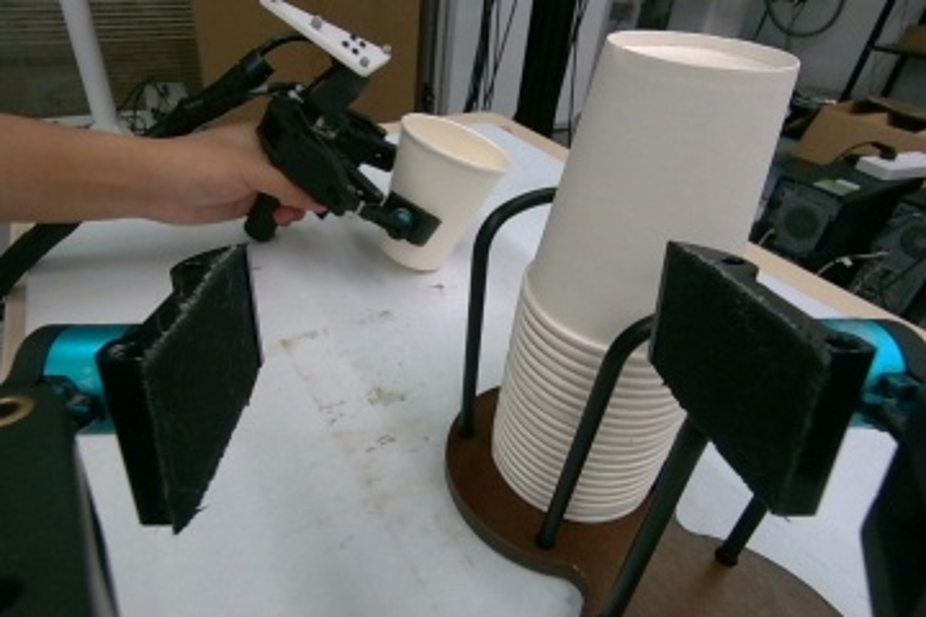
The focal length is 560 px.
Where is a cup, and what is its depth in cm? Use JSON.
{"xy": [451, 165], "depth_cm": 35.4}
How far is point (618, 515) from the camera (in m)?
0.240
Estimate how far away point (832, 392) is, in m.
0.066
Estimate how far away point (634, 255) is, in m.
0.172
